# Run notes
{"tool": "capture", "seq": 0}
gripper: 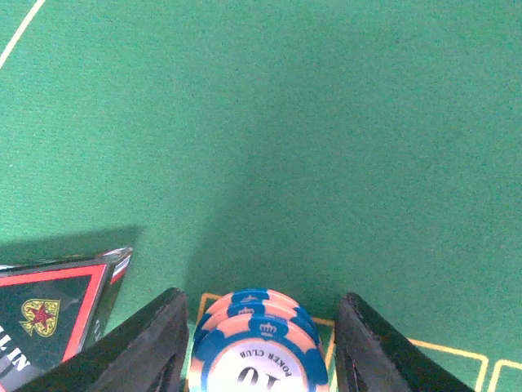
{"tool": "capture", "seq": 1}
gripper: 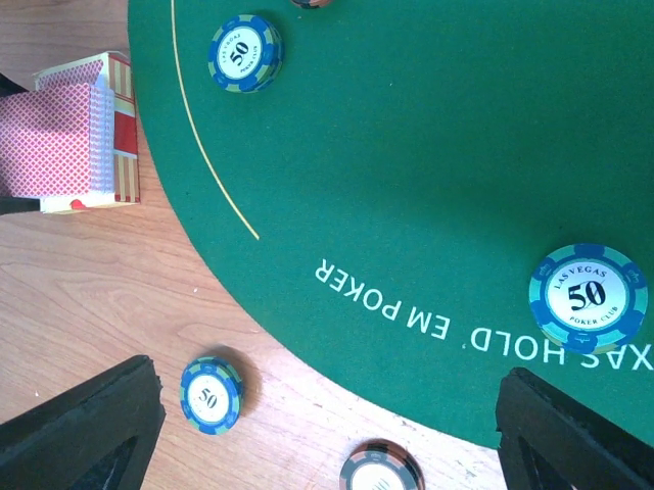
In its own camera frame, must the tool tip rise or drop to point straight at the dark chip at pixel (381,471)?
Go down to aim at the dark chip at pixel (381,471).
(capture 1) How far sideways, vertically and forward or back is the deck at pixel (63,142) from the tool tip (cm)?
Roughly 15.7 centimetres left, 2.5 centimetres up and 15.9 centimetres forward.
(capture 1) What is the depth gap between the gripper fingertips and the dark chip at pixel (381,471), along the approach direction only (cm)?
Around 5.5 centimetres to go.
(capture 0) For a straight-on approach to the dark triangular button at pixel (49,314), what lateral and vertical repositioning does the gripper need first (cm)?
That's 6.4 centimetres left and 0.1 centimetres down.
